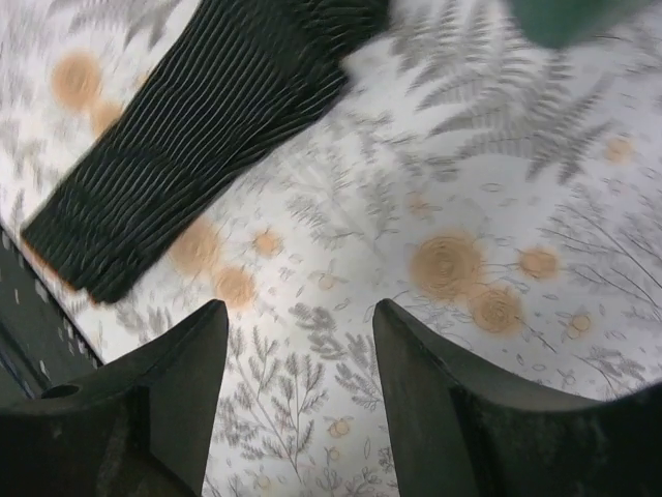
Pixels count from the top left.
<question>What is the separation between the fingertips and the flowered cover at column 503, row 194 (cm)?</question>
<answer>~19.0 centimetres.</answer>
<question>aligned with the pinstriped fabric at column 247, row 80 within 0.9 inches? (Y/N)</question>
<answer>N.</answer>
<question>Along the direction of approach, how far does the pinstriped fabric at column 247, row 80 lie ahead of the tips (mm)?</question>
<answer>~187 millimetres.</answer>
